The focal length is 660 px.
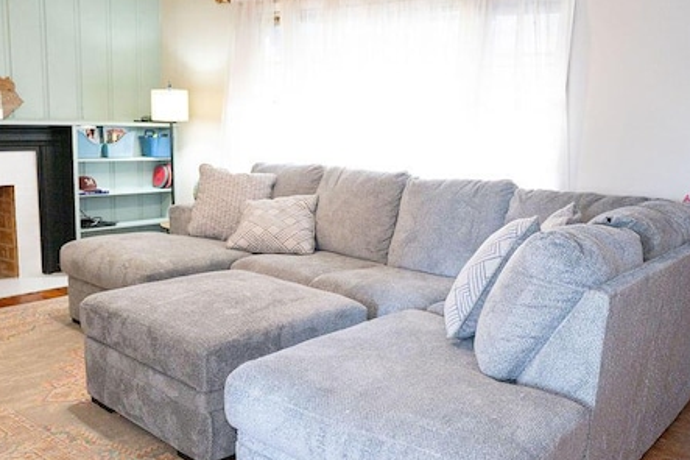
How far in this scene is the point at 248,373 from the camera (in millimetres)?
1970

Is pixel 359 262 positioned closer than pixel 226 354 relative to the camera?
No

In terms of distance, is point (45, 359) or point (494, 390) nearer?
point (494, 390)

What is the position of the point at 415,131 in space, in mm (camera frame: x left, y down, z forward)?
(-427, -604, 4145)

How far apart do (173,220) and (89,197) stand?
123cm

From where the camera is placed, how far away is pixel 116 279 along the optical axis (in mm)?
3403

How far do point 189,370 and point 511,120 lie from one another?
7.69 ft

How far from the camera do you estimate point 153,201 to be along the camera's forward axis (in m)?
5.83

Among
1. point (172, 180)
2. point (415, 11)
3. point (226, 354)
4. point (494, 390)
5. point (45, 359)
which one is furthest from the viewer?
point (172, 180)

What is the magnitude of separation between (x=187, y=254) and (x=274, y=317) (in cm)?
125

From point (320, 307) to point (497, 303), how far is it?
90 centimetres

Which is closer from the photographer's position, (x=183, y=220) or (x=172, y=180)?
(x=183, y=220)

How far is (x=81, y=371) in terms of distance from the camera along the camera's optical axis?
313 cm

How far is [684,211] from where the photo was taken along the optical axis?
277 cm

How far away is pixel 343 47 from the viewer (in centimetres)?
442

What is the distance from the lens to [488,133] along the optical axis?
382cm

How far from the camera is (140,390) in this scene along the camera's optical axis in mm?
2461

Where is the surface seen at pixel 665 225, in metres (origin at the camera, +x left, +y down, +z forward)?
(-1.14, -0.01, 2.45)

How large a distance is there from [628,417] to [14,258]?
431 centimetres

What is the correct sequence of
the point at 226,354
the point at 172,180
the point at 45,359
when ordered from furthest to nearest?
the point at 172,180 > the point at 45,359 > the point at 226,354

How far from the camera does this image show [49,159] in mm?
4878

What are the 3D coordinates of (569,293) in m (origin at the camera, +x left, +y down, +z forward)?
(-0.60, 0.17, 1.83)

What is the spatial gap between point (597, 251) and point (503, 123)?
1.99m
